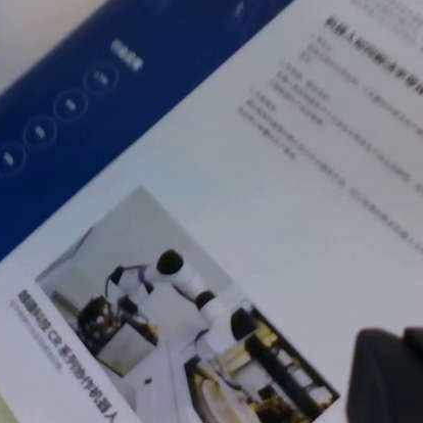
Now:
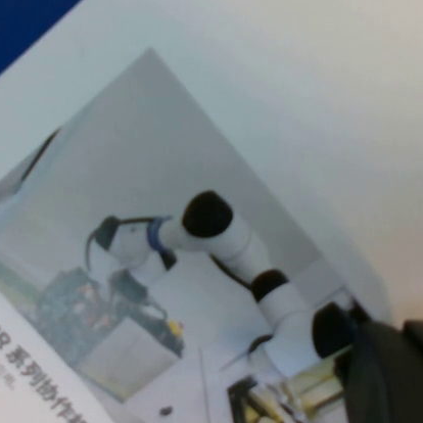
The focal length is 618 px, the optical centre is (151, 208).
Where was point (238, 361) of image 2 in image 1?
[189, 346]
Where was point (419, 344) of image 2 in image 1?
on the gripper
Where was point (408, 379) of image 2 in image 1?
on the gripper
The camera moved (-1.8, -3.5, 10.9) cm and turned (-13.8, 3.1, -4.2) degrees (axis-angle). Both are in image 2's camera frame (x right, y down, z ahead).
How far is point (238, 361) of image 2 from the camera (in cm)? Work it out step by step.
In image 1: (189, 346)
Lens distortion: small
Corrected for the turn = (189, 346) rotated by (13.8, -3.1, 4.2) degrees = (150, 196)
Parallax in y = 196 - 361 = -165 px
Pixels from centre = 196 - 208 = -12 px
Depth = (focal length · move down - pixels from centre · move ahead) / parallax = (618 · (-3.5) - (-12) · 10.9) / (-165) = (-2163 - (-130.8)) / (-165) = -2032.2 / (-165) = 12.3 cm
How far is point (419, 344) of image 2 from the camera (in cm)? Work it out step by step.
In image 1: it moves with the camera, so can't triangulate
Estimated depth ≈ 10.6 cm
